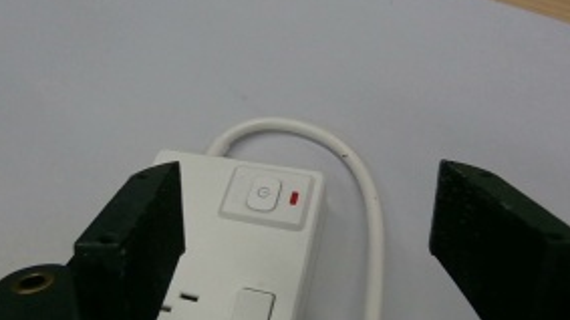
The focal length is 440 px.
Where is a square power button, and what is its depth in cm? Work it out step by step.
Position in the image: (266, 198)
Edge pixels: (227, 190), (307, 203)
Apparent size = sqrt((307 - 227)**2 + (203 - 190)**2) = 81 px
Real size ~ 3.7 cm
Depth = focal length * real size / apparent size = 440 * 3.7 / 81 = 20.1 cm
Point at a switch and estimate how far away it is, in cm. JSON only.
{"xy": [252, 308], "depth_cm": 16.6}
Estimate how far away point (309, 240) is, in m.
0.182
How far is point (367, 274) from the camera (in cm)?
19.5
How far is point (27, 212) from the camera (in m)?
0.235
